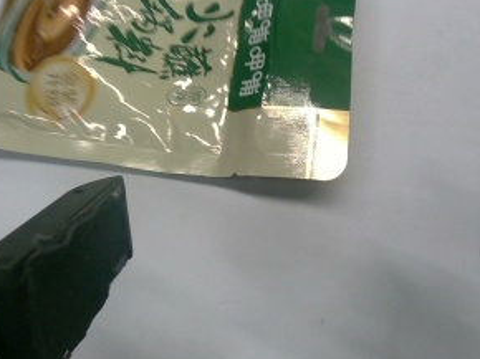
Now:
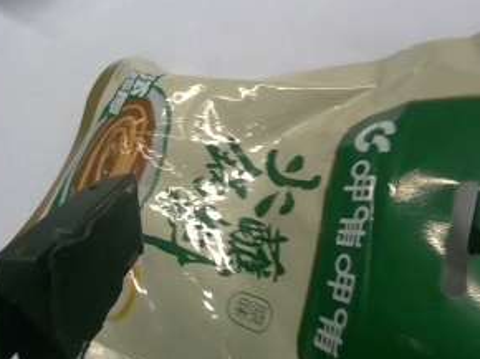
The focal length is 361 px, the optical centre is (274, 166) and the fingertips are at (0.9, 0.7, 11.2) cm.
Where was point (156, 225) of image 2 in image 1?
[105, 48]
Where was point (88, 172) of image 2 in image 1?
[31, 18]
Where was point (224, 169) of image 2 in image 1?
[154, 14]
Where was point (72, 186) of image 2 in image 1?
[13, 30]
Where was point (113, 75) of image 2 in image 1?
out of view
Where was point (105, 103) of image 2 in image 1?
out of view
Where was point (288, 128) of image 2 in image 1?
out of view
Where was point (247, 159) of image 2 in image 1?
[171, 9]
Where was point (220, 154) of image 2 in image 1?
[150, 4]
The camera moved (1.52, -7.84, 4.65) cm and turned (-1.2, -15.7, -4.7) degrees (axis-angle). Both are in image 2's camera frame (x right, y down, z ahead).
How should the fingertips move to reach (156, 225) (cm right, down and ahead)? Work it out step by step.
In image 1: (105, 48)
Lens distortion: small
Corrected for the turn = (105, 48) rotated by (1.2, 15.7, 4.7) degrees = (223, 41)
Disparity in y = 41 - 225 = -184 px
Pixels from centre = 41 - 166 = -125 px
Depth = (focal length * move down - pixels from centre * move ahead) / disparity = (361 * (-7.84) - (-125) * 4.65) / (-184) = (-2830.24 - (-581.25)) / (-184) = -2248.99 / (-184) = 12.2 cm
Right of the camera = (x - centre x) * depth / focal length = (156 - 274) * 12.2 / 361 = -4.0 cm
Down from the camera = (y - centre y) * depth / focal length = (225 - 166) * 12.2 / 361 = 2.0 cm
From the fingertips = (right, down, depth) - fingertips = (-4.0, 2.0, 12.2) - (0.9, 0.7, 11.2) = (-4.9, 1.3, 1.0) cm
Between the fingers? maybe
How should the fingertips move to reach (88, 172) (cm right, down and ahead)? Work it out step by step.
In image 1: (31, 18)
Lens distortion: small
Corrected for the turn = (31, 18) rotated by (1.2, 15.7, 4.7) degrees = (165, 15)
Disparity in y = 15 - 172 = -157 px
Pixels from centre = 15 - 166 = -151 px
Depth = (focal length * move down - pixels from centre * move ahead) / disparity = (361 * (-7.84) - (-151) * 4.65) / (-157) = (-2830.24 - (-702.15)) / (-157) = -2128.09 / (-157) = 13.6 cm
Right of the camera = (x - centre x) * depth / focal length = (88 - 274) * 13.6 / 361 = -7.0 cm
Down from the camera = (y - centre y) * depth / focal length = (172 - 166) * 13.6 / 361 = 0.2 cm
From the fingertips = (right, down, depth) - fingertips = (-7.0, 0.2, 13.6) - (0.9, 0.7, 11.2) = (-7.9, -0.5, 2.4) cm
Between the fingers? no
